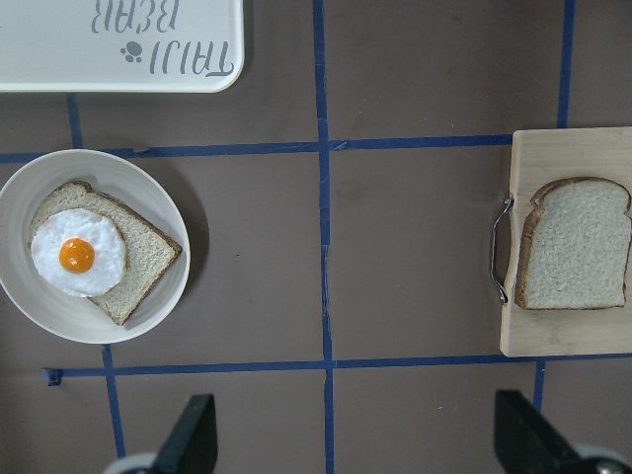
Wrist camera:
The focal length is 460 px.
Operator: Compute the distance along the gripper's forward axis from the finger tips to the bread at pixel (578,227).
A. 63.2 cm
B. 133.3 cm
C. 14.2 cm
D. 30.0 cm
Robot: D
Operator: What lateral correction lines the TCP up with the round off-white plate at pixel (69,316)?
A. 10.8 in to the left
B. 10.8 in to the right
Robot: A
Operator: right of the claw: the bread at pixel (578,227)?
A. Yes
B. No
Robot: A
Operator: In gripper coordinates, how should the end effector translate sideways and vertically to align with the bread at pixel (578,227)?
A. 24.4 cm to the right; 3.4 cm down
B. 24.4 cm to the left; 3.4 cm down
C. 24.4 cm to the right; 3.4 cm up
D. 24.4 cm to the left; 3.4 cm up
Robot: C
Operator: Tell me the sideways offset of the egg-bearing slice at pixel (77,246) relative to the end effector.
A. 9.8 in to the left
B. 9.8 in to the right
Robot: A
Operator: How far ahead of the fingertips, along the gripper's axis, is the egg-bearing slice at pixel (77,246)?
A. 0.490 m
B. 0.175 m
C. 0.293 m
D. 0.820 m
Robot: C
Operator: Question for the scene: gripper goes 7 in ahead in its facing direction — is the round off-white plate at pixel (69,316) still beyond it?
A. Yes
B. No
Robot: A
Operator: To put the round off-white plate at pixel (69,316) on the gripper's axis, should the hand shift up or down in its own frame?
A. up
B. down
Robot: B
